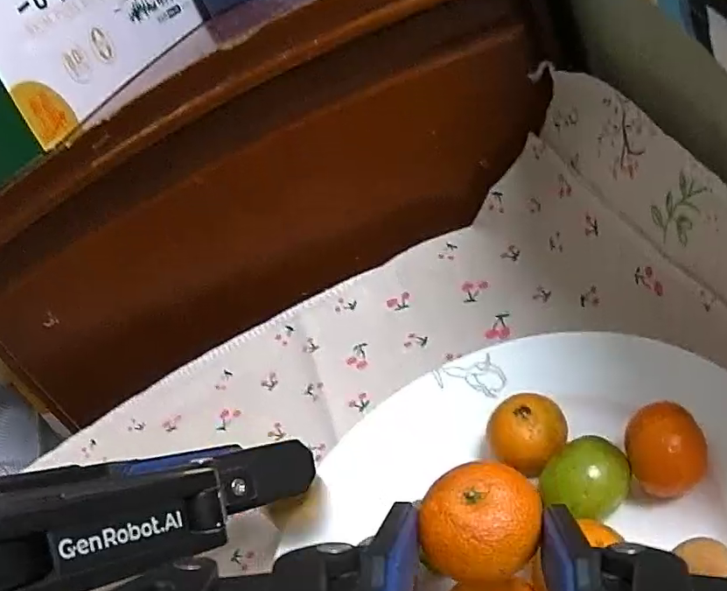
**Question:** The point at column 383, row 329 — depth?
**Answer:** The range from the camera to the point at column 383, row 329 is 35.8cm.

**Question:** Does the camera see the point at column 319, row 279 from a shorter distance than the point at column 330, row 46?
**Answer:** no

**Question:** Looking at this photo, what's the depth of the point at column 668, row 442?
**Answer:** The point at column 668, row 442 sits 19.3cm from the camera.

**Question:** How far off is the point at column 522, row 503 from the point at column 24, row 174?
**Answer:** Measured point to point, the point at column 24, row 174 and the point at column 522, row 503 are 35.2cm apart.

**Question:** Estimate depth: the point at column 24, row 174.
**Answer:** The z-distance from the camera to the point at column 24, row 174 is 35.8cm.

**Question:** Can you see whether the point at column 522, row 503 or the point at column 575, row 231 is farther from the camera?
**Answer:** Of the point at column 522, row 503 and the point at column 575, row 231, the more distant from the viewpoint is the point at column 575, row 231.

